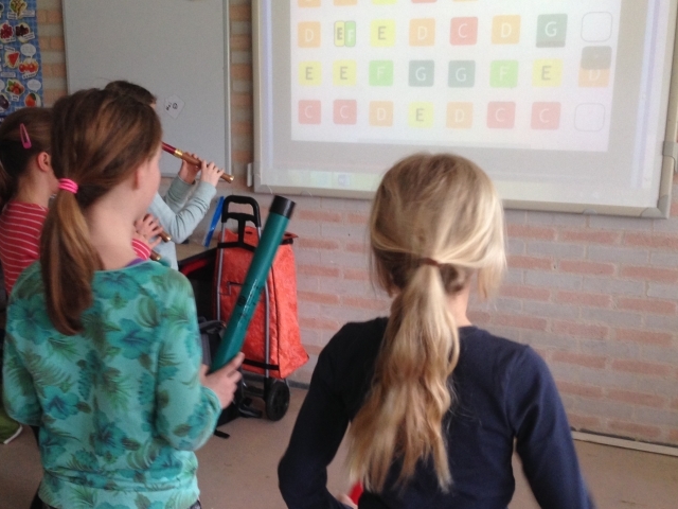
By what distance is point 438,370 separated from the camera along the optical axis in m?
0.89

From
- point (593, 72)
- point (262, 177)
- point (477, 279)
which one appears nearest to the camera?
point (477, 279)

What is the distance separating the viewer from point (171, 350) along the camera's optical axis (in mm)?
1051

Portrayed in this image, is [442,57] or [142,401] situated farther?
[442,57]

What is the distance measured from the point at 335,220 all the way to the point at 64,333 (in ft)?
6.31

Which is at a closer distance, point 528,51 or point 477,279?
point 477,279

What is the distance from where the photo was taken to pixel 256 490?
228 centimetres

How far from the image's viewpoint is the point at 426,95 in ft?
8.62

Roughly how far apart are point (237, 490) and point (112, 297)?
1.46 meters

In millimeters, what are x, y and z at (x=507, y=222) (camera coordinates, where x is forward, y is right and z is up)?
(2620, 676, 129)

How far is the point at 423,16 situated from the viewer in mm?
2571

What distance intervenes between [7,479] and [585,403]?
224cm

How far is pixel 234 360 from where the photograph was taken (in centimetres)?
107

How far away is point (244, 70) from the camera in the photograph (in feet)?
9.53

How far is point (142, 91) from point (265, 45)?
97cm

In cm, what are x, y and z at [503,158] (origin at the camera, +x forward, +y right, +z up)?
(257, 65, 38)

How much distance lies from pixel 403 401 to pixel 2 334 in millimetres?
2793

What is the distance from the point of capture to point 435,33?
101 inches

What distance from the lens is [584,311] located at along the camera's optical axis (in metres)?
2.60

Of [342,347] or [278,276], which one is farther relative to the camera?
[278,276]

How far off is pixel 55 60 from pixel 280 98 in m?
1.27

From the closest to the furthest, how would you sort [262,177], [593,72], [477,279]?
[477,279] → [593,72] → [262,177]

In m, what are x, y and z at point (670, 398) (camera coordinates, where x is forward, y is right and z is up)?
(2.56, 1.29, -0.56)
